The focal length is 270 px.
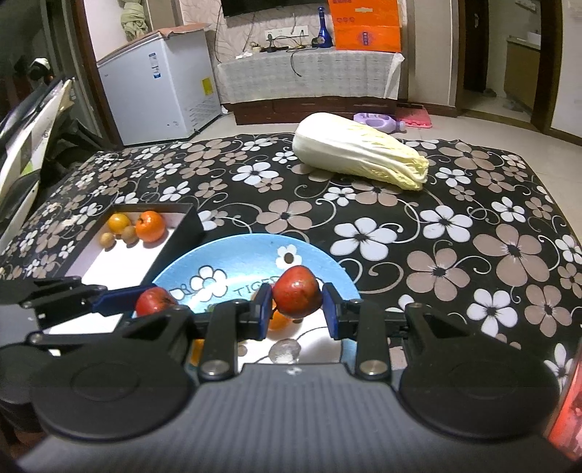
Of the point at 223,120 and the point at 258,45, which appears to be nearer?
the point at 258,45

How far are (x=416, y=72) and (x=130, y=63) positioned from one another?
214.3 cm

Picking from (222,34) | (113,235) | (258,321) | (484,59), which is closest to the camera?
(258,321)

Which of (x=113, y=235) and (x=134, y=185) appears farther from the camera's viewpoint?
(x=134, y=185)

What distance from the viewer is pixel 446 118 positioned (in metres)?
1.751

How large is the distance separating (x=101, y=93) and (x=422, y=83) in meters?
2.643

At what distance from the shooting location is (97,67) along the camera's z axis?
60.24 inches

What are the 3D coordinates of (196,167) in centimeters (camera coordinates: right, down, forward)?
(-19.2, -11.0, 49.6)

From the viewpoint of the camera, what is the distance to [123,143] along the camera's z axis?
204.1 cm

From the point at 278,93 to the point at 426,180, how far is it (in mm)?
1606

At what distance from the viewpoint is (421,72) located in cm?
163.2

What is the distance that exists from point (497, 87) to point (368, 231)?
350.0 cm

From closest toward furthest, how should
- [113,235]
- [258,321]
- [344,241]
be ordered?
[258,321] → [344,241] → [113,235]

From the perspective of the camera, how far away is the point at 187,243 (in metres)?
0.305

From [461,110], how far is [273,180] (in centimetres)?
218.5

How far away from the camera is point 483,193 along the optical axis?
1.098 feet

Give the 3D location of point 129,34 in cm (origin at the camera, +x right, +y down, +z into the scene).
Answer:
(-154.3, -176.6, 168.9)

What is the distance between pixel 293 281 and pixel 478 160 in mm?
454

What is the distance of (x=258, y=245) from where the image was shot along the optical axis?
0.274 m

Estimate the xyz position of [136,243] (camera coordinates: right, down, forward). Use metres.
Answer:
(-0.225, 0.027, 0.338)

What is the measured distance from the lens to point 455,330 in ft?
0.230

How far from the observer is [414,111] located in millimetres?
1715

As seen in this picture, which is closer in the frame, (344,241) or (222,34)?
(344,241)
